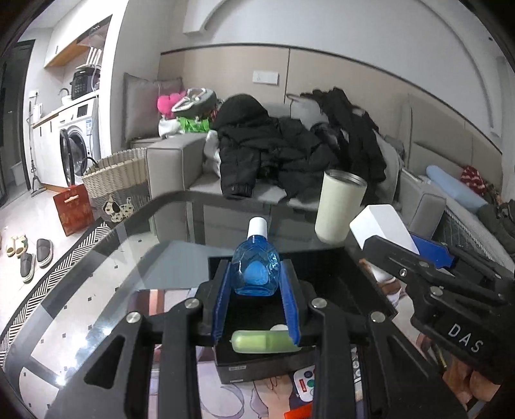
After a vertical flip (top swapped with bottom), which half of the image would the part of the wicker basket at <117, 187> be in, right or left?
left
Which fits the blank to make this false, farther from or closer to: 'the blue bottle at <254, 264> is ___ the camera than the cream tumbler'?
farther from
Does a rightward nudge carry the cream tumbler toward the centre or away from the centre of the image?
away from the centre
Which side of the blue bottle at <254, 264> needs a block so the cream tumbler can't slide sideways into it, left or right, from the camera's view?
right
If the blue bottle at <254, 264> is ranked as less distant from the camera than the cream tumbler, is that ranking wrong or correct?
correct
If objects in the photo were listed from top to bottom, which of the blue bottle at <254, 264> or the cream tumbler would come earlier?
the cream tumbler
